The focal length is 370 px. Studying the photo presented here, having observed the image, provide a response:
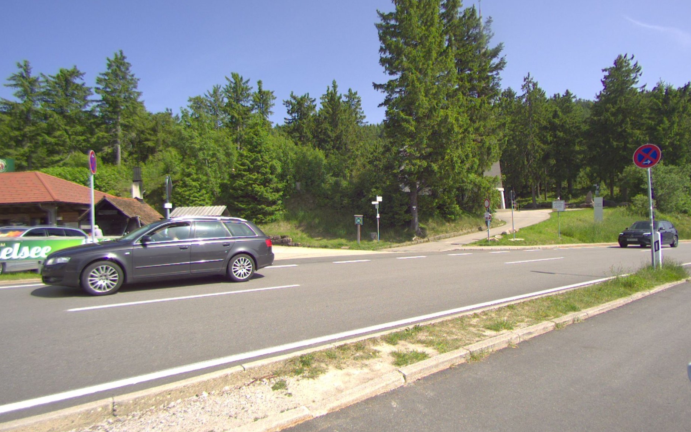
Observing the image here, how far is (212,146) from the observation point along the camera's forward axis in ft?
103

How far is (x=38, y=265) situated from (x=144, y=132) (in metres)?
58.1

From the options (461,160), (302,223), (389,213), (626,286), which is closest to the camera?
(626,286)

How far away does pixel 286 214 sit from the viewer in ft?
97.8

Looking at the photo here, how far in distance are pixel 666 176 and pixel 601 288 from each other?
47.3 meters

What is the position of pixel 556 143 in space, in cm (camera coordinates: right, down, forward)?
(3572, -1179, 6160)

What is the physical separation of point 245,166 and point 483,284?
24915mm

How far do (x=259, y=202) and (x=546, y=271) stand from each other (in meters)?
23.3

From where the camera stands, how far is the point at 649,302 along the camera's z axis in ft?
21.2

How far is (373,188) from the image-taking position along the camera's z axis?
3156cm

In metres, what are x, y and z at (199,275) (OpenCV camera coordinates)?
(-3.52, 1.38, 8.84)

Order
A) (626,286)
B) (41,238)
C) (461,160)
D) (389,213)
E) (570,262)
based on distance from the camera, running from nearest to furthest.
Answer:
(626,286) < (41,238) < (570,262) < (461,160) < (389,213)

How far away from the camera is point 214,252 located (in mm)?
8071

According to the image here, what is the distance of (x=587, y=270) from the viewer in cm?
1012

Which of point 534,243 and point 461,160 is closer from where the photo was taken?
point 534,243

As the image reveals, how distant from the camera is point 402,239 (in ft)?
83.6

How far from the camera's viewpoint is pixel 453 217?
1199 inches

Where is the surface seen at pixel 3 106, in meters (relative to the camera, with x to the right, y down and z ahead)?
(-47.54, -14.68, 51.63)

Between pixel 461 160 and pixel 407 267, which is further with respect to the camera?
pixel 461 160

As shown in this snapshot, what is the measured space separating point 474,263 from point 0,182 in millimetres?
32185

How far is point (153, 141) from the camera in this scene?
2484 inches

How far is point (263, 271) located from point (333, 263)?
3357 mm

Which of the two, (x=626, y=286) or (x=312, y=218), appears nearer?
(x=626, y=286)
